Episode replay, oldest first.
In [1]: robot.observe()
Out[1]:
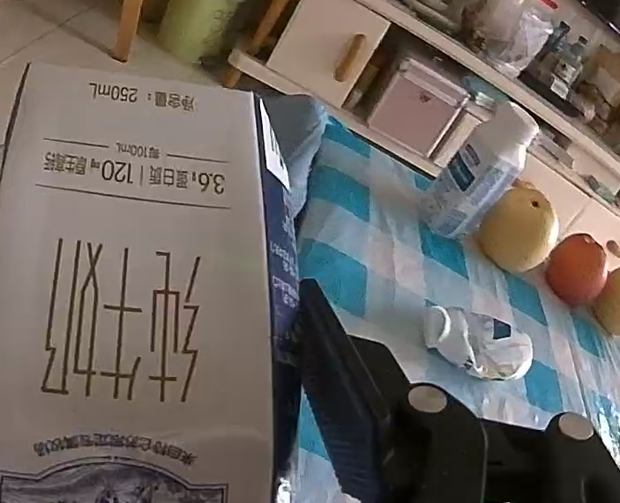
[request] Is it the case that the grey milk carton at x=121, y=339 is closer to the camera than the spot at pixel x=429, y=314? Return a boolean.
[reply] true
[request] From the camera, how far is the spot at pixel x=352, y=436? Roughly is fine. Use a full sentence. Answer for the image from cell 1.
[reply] The estimated depth of the spot at pixel x=352, y=436 from the camera is 4 in.
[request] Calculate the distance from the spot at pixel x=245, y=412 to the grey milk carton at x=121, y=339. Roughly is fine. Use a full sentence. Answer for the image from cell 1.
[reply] A straight line from the spot at pixel x=245, y=412 to the grey milk carton at x=121, y=339 would be 1 in long.
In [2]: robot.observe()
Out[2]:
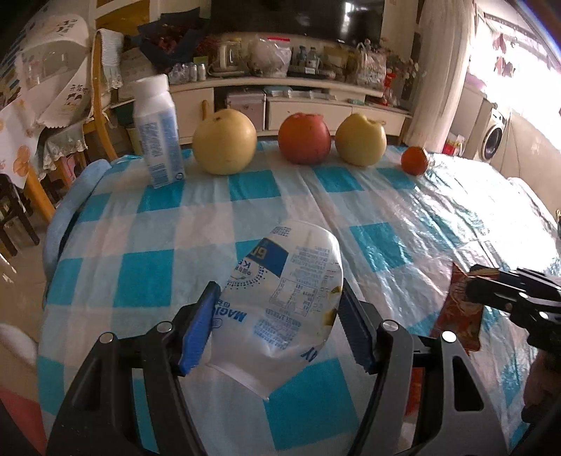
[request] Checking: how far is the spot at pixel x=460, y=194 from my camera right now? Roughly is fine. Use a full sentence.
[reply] The range from the camera to the spot at pixel x=460, y=194 is 11 in.
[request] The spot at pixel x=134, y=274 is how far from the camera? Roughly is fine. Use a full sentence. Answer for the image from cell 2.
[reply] Looking through the camera, the spot at pixel x=134, y=274 is about 6 in away.
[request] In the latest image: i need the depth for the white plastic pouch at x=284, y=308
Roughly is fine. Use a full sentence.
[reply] Relative to the camera, the white plastic pouch at x=284, y=308 sits at a depth of 4 in.
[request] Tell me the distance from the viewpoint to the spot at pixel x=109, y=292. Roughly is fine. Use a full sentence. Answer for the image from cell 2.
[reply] The photo places the spot at pixel x=109, y=292 at a depth of 5 in.
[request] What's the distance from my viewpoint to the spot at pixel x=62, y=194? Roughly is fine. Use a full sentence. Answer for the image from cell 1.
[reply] The camera is separated from the spot at pixel x=62, y=194 by 4 in.
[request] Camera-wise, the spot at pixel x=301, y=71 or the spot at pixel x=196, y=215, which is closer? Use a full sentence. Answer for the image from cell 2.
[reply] Between the spot at pixel x=301, y=71 and the spot at pixel x=196, y=215, the lens is nearest to the spot at pixel x=196, y=215.
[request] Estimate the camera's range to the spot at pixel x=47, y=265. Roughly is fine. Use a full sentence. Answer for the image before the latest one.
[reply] The depth of the spot at pixel x=47, y=265 is 3 in.
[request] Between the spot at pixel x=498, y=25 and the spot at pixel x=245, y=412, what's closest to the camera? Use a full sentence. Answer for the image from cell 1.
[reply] Of the spot at pixel x=498, y=25 and the spot at pixel x=245, y=412, the camera is closer to the spot at pixel x=245, y=412.
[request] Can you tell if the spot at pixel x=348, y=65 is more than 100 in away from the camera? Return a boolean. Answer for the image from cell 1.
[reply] false
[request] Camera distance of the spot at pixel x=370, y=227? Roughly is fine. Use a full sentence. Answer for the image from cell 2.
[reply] The camera sees the spot at pixel x=370, y=227 at a depth of 8 in.
